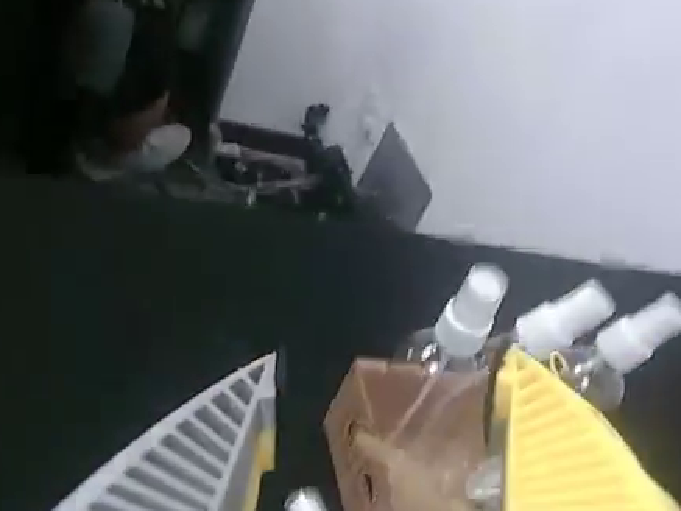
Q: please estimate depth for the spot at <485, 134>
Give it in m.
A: 1.21
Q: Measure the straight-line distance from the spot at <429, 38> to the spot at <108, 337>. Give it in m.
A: 1.16
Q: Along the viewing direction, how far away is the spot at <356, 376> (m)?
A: 0.39
